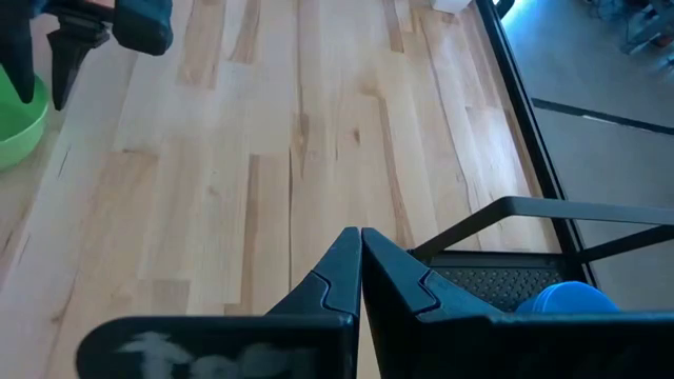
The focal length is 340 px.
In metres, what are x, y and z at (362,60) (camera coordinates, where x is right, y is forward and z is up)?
(0.038, 0.492, 0.185)

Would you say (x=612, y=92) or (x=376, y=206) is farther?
(x=612, y=92)

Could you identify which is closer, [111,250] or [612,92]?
[111,250]

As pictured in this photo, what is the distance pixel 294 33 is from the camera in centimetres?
47.6

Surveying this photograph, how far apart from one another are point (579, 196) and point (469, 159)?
67.99 inches

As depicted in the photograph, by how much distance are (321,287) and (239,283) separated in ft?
0.884

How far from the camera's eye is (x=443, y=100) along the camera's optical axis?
1.659 ft

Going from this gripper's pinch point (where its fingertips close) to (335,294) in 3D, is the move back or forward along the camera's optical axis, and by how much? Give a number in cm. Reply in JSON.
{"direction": "back", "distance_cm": 4.4}

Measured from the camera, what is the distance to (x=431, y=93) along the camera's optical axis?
50.5 centimetres

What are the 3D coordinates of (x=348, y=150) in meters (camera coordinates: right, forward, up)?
(0.014, 0.415, 0.047)

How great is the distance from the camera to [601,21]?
282.0 cm

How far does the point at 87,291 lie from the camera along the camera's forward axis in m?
0.276

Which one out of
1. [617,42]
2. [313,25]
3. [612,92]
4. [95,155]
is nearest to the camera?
[95,155]

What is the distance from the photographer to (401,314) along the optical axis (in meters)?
0.068

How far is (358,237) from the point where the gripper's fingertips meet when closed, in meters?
0.014

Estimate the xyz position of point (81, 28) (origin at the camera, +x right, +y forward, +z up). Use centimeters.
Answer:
(-20.4, 27.0, 12.8)

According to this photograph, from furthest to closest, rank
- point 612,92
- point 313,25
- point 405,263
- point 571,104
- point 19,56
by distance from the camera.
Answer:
point 612,92, point 571,104, point 313,25, point 19,56, point 405,263

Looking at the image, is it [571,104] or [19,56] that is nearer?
[19,56]

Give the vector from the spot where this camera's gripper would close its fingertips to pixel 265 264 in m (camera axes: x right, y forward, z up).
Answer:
(-0.078, 0.219, -0.054)

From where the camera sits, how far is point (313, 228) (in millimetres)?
359

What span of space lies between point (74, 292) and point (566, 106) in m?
2.546

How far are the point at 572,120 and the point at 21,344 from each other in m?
2.535

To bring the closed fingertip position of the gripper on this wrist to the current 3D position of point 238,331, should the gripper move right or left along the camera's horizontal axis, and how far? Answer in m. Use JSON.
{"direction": "left", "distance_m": 0.020}

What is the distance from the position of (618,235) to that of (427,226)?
1898 mm

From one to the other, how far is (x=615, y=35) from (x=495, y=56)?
10.303 ft

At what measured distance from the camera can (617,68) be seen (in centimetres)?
253.4

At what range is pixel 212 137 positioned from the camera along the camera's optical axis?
369 millimetres
